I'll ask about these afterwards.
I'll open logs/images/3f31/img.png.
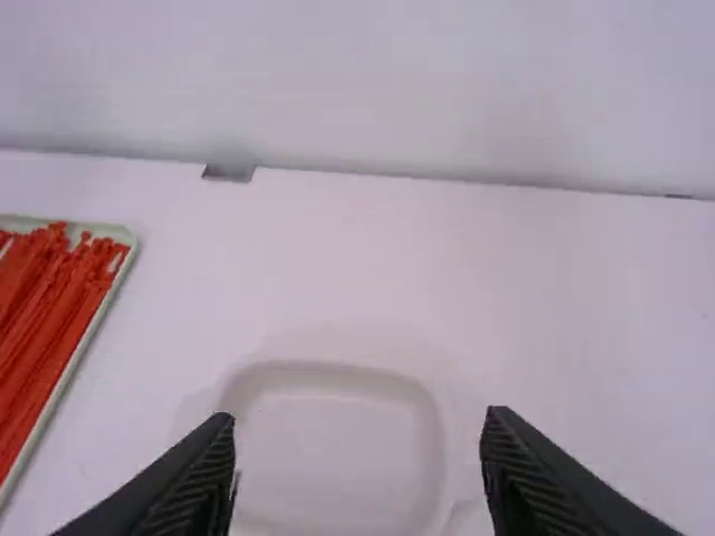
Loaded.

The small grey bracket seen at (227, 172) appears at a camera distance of 580 mm.
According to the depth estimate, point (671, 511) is 336 mm from the camera.
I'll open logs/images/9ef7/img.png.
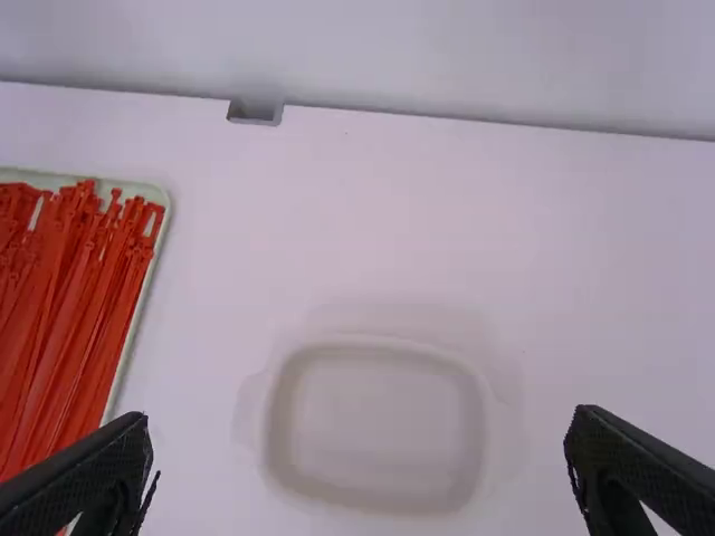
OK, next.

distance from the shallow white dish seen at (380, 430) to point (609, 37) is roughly 421 mm
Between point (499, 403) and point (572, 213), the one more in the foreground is point (499, 403).
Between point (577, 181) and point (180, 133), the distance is 454 mm.
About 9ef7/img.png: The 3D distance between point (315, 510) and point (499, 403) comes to 190 mm.
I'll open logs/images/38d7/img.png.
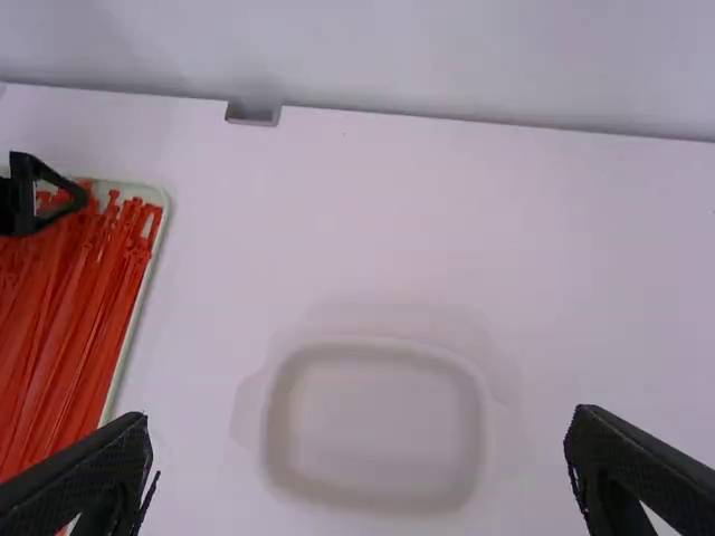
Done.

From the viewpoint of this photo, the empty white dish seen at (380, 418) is 399 mm away.
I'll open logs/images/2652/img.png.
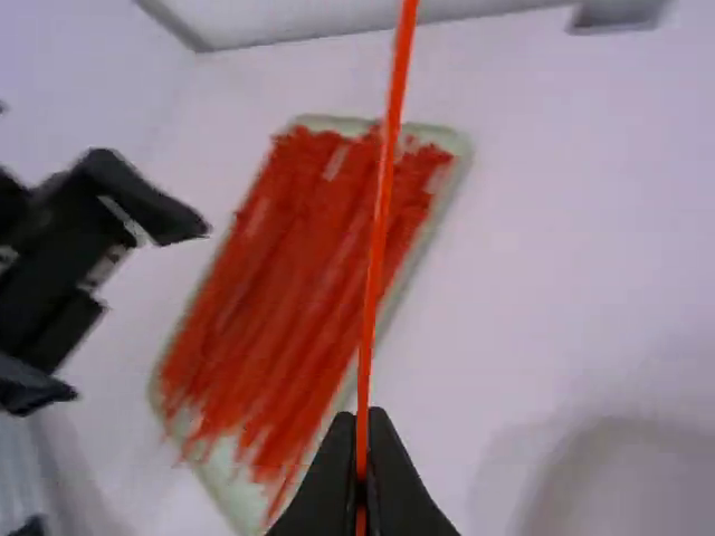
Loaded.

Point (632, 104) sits 294 mm from the camera.
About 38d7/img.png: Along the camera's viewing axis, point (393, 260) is 453 mm out.
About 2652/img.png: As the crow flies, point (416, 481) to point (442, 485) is 240 mm.
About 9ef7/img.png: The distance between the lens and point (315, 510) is 376 mm.
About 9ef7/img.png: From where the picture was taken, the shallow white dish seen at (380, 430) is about 396 mm away.
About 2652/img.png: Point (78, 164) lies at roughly 240 mm from the camera.
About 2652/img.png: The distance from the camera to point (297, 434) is 356 mm.
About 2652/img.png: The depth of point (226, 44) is 774 mm.
